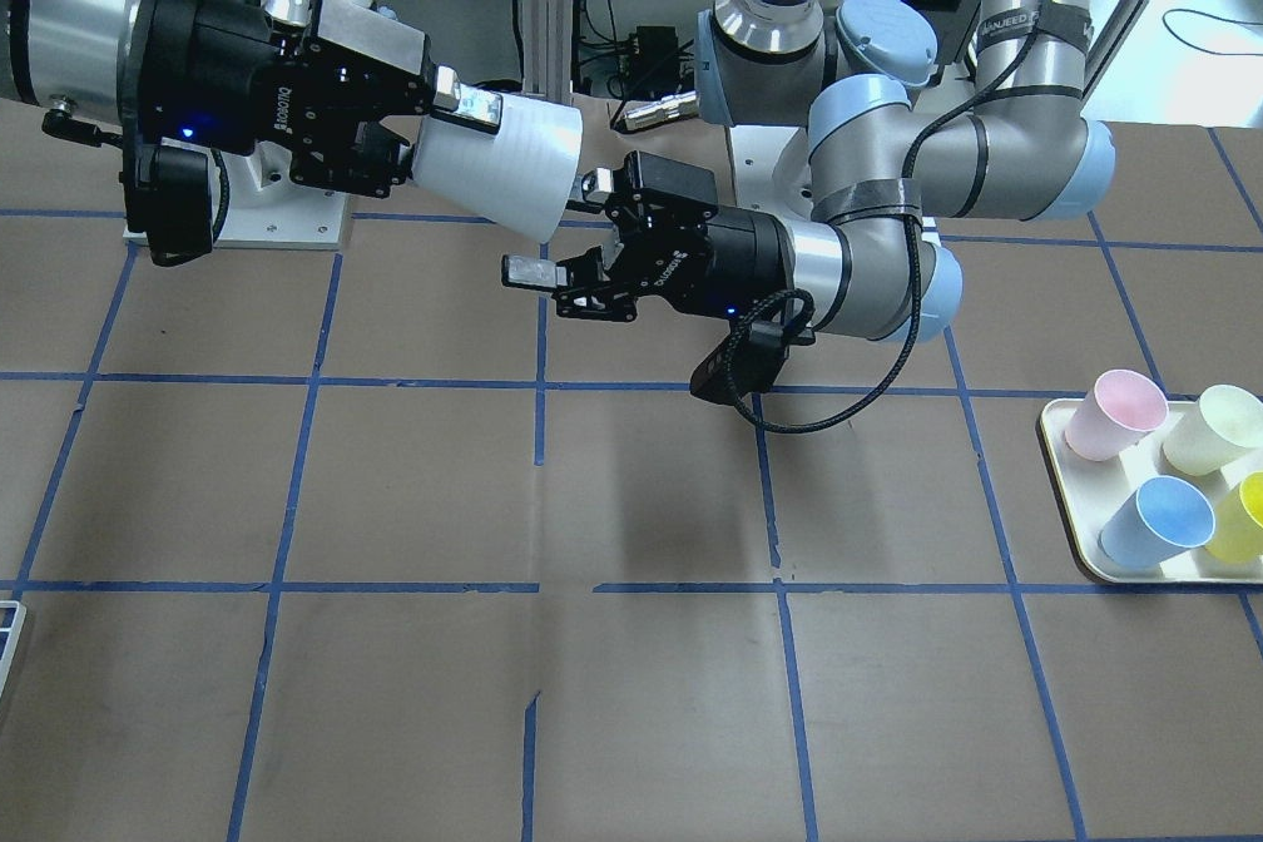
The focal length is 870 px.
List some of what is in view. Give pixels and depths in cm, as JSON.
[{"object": "grey plastic cup", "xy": [521, 179], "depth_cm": 49.2}, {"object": "aluminium frame post", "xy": [546, 24], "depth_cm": 109.0}, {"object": "pink plastic cup", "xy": [1122, 407], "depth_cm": 93.8}, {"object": "cream plastic tray", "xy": [1241, 521], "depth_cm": 84.9}, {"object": "pale green plastic cup", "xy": [1226, 422], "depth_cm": 92.4}]
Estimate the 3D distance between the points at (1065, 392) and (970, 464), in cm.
15.6
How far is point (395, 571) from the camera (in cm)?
85.5
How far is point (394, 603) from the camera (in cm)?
83.8
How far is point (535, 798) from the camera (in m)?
0.76
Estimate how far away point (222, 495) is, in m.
0.88
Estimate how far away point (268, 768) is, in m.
0.76
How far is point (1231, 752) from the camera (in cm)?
80.2
